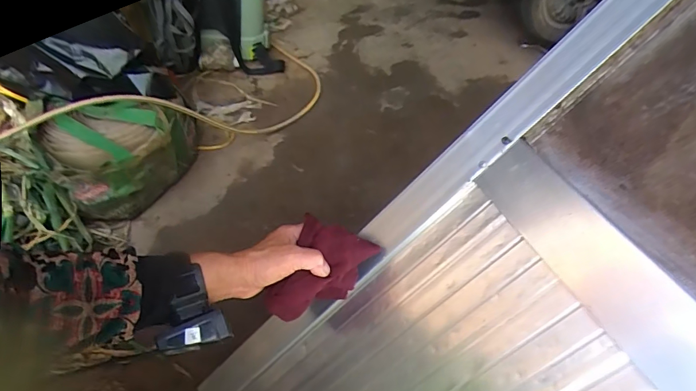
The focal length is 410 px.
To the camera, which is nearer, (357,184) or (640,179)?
(640,179)

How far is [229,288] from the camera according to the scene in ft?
1.440

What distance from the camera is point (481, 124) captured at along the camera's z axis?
0.468 metres

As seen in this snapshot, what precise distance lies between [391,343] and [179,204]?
0.602 metres

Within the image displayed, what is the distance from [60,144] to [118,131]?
103 millimetres

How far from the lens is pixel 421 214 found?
1.604 ft

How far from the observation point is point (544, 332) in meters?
0.361

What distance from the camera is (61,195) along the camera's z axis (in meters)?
0.763

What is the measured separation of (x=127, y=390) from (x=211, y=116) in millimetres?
674

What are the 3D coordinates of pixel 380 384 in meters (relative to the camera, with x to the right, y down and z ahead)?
(0.035, 0.206, 0.448)

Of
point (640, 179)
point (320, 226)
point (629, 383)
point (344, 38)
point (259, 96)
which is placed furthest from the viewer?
point (344, 38)

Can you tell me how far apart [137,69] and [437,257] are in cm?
69.3

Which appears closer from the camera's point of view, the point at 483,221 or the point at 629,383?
the point at 629,383

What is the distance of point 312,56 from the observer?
4.365 feet

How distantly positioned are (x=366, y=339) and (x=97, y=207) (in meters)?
0.591

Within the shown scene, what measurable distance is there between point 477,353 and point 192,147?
788 millimetres

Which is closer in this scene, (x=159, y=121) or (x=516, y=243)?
(x=516, y=243)

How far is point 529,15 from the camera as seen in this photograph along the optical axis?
4.675 ft

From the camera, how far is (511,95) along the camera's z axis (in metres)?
0.455

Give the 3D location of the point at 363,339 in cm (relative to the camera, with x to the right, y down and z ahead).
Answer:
(1.8, 16.9, 48.3)

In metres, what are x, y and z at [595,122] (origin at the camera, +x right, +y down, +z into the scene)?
(0.246, -0.072, 0.410)

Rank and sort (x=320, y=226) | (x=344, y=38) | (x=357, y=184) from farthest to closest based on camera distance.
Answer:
1. (x=344, y=38)
2. (x=357, y=184)
3. (x=320, y=226)

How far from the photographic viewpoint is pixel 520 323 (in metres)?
0.376
